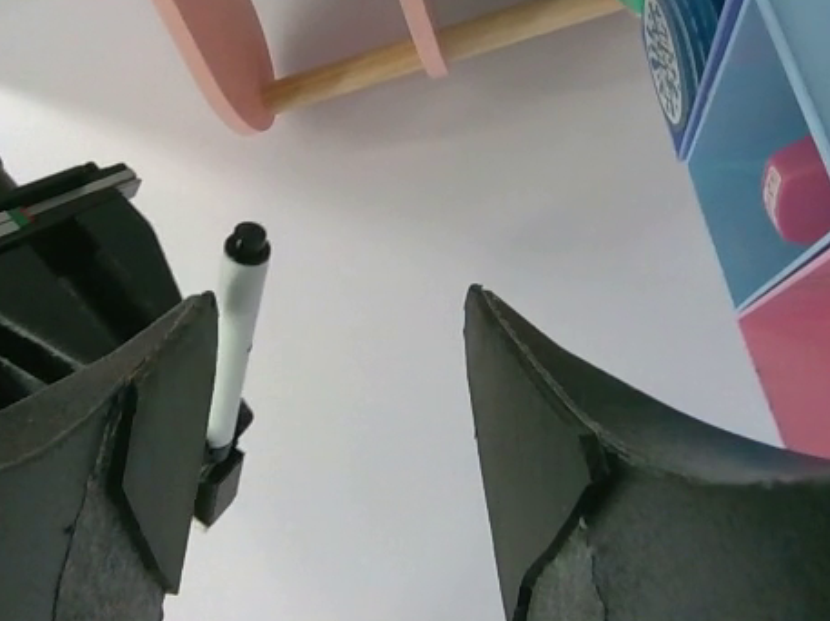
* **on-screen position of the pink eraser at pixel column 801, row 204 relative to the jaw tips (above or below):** above
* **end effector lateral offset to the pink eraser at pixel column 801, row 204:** 174 millimetres right
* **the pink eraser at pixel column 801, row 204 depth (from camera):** 269 millimetres
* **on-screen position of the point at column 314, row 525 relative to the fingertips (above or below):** below
